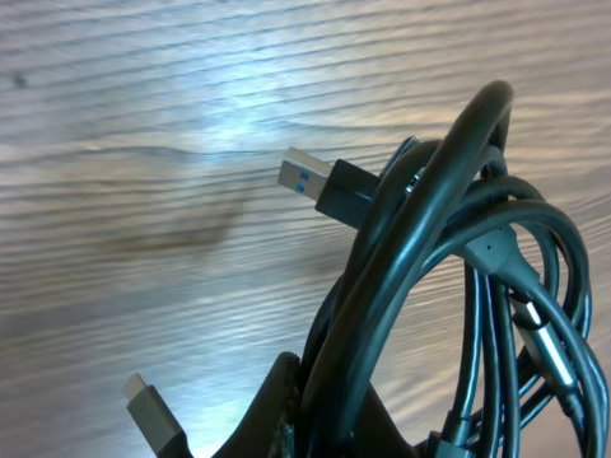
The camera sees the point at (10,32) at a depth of 17.3 centimeters.
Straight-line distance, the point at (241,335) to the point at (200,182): 8.2 centimeters.
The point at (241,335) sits 22.0 centimeters from the camera.
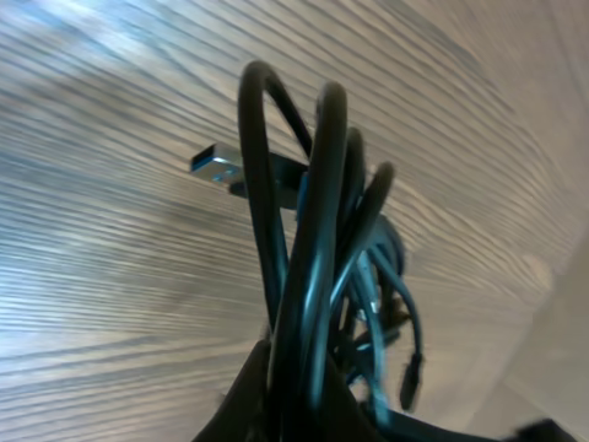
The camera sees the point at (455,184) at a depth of 40.0 centimeters.
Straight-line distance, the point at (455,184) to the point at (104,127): 32.9 centimeters.
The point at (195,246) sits 24.9 centimeters from the camera.
